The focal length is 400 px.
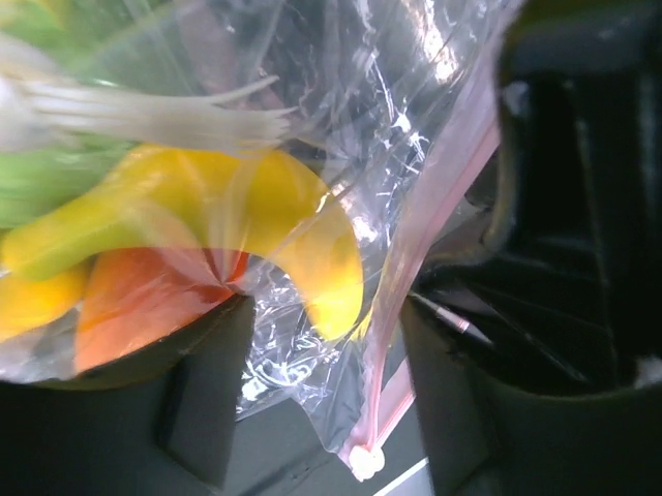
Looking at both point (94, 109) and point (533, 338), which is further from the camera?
point (94, 109)

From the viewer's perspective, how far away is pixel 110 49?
0.126 metres

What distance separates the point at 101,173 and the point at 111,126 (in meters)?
0.014

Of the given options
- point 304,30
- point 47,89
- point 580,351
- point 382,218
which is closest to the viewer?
point 580,351

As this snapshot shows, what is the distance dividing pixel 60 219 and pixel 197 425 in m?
0.077

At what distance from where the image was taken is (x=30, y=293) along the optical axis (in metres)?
0.125

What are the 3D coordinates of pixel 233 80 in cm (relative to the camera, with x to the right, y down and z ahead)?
(-3.9, -6.8, 15.8)

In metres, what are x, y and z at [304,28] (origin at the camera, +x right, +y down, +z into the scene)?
(-0.012, -0.096, 0.172)

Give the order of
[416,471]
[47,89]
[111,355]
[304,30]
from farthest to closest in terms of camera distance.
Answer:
[416,471] > [304,30] > [111,355] > [47,89]

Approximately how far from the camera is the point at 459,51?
0.195 m

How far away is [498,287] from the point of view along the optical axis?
9.7 cm

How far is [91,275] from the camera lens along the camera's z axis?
0.427 feet

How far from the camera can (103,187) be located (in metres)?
0.119

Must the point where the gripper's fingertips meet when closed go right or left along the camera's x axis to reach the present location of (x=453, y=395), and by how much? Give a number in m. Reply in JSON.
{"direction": "right", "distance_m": 0.027}

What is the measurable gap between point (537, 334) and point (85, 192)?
0.427 ft

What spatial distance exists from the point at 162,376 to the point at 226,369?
0.121 feet

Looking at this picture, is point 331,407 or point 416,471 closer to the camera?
point 331,407

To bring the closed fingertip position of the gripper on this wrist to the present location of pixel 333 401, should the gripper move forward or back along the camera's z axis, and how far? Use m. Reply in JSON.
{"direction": "forward", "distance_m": 0.092}

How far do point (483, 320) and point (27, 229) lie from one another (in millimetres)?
137

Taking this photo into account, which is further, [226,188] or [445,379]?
[226,188]

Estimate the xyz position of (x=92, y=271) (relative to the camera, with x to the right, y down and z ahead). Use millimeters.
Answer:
(-78, 6, 130)

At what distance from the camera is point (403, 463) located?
0.284 metres

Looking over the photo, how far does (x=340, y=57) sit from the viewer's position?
0.591ft

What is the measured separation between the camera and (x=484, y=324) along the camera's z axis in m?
0.115

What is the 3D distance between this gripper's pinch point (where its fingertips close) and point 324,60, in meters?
0.108

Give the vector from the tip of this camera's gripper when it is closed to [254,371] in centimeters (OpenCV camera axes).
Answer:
(-3.9, 4.5, 6.6)

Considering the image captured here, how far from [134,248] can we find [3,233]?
0.037 meters
